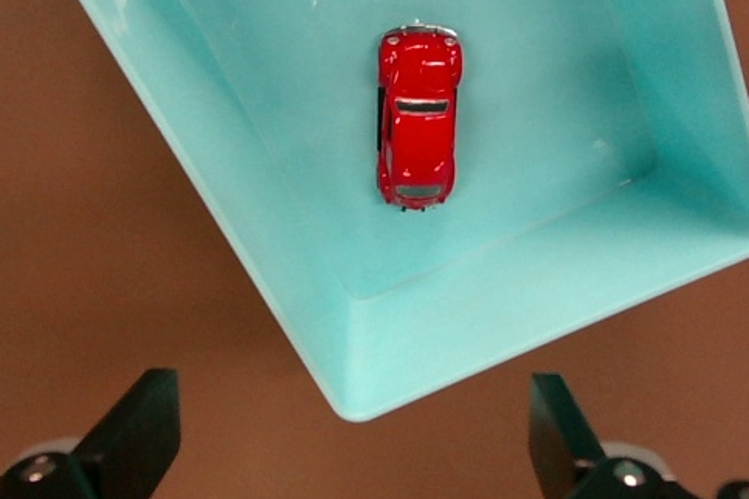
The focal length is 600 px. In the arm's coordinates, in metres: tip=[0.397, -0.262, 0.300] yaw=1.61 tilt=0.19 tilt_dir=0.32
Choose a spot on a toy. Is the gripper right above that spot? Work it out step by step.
Toy: at (421, 64)
Where the gripper would land: (358, 167)
Gap right in the image ≈ 0.035 m
Gap up in the image ≈ 0.063 m
Image right, in the arm's axes = (cos(yaw), sin(yaw)) = (cos(1.61), sin(1.61)) = (-0.039, 0.999)
Image up, in the arm's axes = (-sin(yaw), cos(yaw)) = (-0.999, -0.039)
Move = gap right · image right + gap up · image up = 0.035 · (-0.039, 0.999) + 0.063 · (-0.999, -0.039) = (-0.064, 0.033) m
Target = tip + move = (0.397, -0.262) + (-0.064, 0.033) = (0.333, -0.229) m
Distance to move = √((-0.064)² + 0.033²) = 0.072 m
Lined up (within 0.02 m)? 0.072 ≥ 0.02, so no
